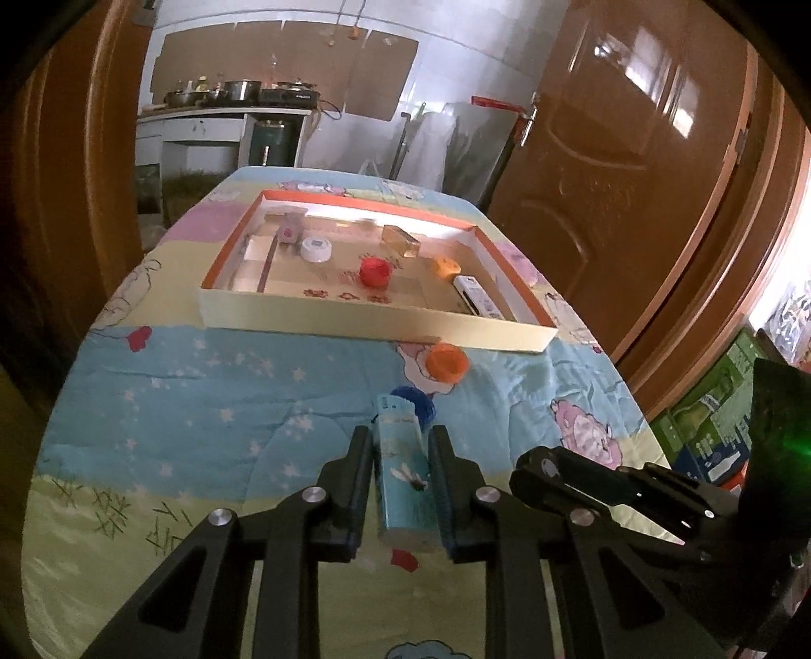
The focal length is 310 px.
With the gripper camera view in mind, would the orange cap at 446,362 be narrower than 2.4 inches?
yes
If the orange cap at 446,362 marks the destination, how far should the white cap at 317,250 travel left/right, up/down and forward/back as the camera sees it? Answer in inches. Count right and up and forward as positive.
(4.4, -4.0, -1.9)
